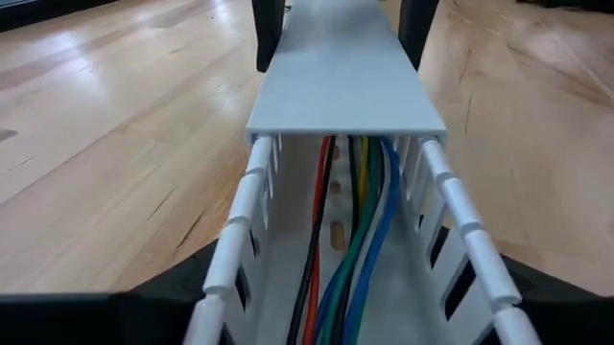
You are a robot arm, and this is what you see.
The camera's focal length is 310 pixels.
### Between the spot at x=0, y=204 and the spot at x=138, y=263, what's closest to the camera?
the spot at x=138, y=263

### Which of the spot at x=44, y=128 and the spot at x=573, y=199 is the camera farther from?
the spot at x=44, y=128

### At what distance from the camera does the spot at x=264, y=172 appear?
8.8 centimetres

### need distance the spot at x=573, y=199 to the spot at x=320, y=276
13.7 centimetres

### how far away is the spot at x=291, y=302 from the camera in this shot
11.5 centimetres

